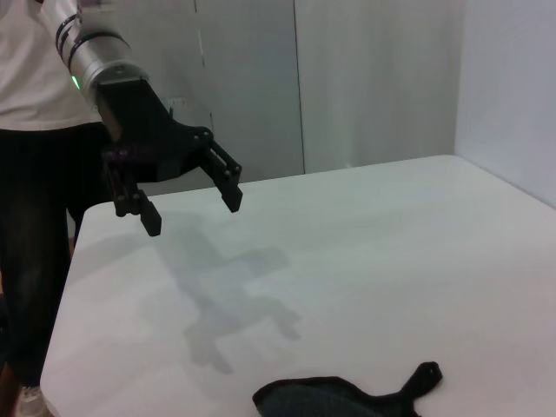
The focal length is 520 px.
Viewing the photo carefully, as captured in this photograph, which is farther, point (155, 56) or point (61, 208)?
point (155, 56)

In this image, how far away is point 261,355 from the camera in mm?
439

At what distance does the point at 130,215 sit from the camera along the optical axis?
2.325 ft

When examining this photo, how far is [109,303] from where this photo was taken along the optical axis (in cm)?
52.3

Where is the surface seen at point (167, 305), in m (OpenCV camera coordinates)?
(-0.114, 0.093, 0.515)

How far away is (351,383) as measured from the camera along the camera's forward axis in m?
0.404

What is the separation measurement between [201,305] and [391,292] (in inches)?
7.28

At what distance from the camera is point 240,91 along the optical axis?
1867mm

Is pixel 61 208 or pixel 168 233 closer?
pixel 168 233

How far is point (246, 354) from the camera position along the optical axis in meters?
0.443

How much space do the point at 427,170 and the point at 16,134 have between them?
774mm

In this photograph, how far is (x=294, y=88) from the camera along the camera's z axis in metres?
1.919

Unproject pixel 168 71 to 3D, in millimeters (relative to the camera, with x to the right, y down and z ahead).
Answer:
(-387, -463, 1764)

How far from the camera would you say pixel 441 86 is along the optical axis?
3.754 feet

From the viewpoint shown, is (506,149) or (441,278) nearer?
(441,278)

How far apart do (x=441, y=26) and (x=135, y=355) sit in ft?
3.123

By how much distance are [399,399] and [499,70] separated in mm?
529

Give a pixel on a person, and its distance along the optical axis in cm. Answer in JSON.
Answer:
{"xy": [35, 174], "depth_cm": 107.5}
